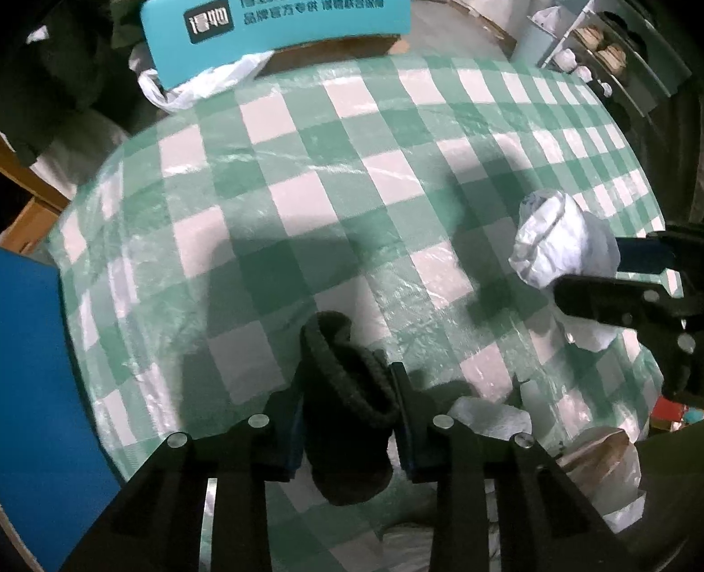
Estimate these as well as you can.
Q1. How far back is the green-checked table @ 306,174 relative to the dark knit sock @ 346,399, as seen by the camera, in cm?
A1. The green-checked table @ 306,174 is 6.8 cm farther back.

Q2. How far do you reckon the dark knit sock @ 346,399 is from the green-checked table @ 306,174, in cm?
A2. 12.4 cm

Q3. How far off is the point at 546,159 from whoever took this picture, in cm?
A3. Around 18.5 cm.

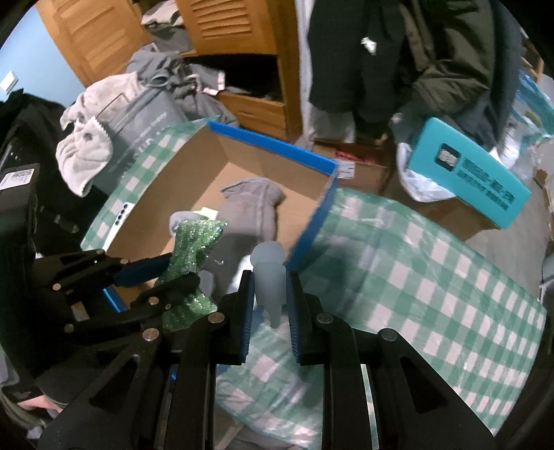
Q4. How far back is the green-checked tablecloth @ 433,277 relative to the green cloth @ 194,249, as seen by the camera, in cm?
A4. The green-checked tablecloth @ 433,277 is 8.9 cm farther back.

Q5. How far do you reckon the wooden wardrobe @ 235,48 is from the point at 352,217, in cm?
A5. 65.3 cm

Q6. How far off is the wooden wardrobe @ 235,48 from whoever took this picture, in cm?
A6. Around 52.6 cm.

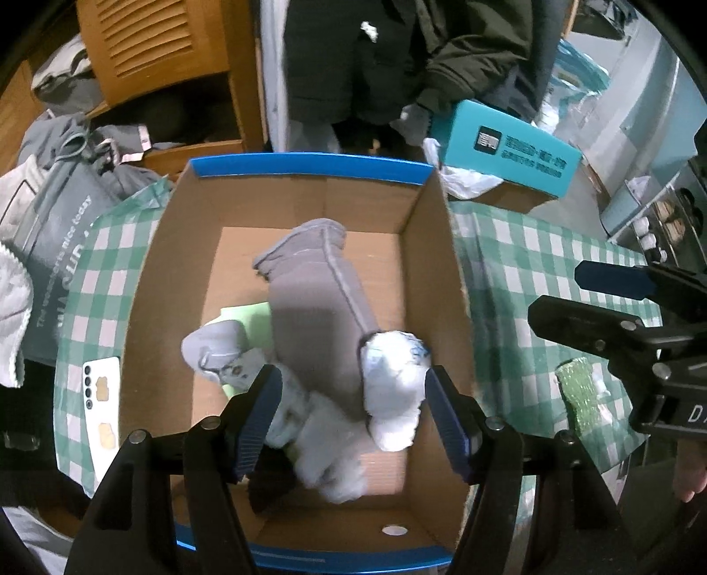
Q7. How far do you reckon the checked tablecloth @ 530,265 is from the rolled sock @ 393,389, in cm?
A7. 27.3 cm

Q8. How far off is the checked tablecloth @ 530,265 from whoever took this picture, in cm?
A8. Around 31.2 cm.

